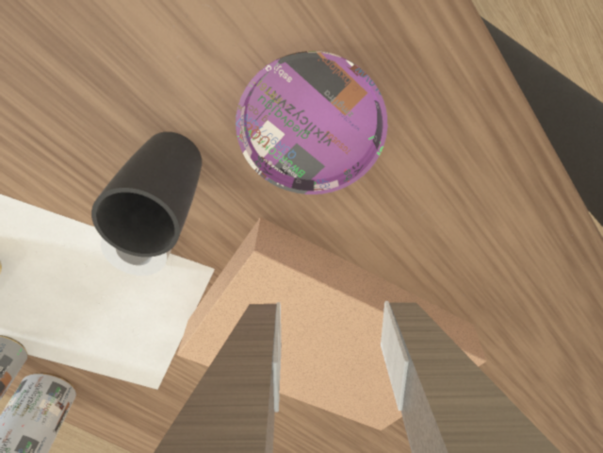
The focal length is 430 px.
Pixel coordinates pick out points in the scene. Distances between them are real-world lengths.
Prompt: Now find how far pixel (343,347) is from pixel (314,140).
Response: roughly 20.2 centimetres

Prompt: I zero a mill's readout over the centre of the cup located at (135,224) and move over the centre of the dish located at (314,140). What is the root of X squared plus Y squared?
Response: roughly 11.5 centimetres

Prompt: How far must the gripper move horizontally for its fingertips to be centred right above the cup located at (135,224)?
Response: roughly 13.6 centimetres

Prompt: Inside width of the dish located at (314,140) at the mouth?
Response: roughly 10.1 centimetres

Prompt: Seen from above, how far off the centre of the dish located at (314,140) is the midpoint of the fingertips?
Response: roughly 3.6 centimetres

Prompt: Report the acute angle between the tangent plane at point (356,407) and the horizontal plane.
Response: roughly 0°

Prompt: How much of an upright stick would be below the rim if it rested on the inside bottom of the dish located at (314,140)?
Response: roughly 1.2 centimetres

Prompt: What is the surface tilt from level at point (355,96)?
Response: roughly 0°

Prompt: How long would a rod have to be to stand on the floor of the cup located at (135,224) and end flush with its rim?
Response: roughly 7.9 centimetres

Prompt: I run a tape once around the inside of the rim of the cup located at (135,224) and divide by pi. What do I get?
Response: roughly 4.9 centimetres

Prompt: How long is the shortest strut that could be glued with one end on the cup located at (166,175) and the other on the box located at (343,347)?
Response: roughly 6.0 centimetres

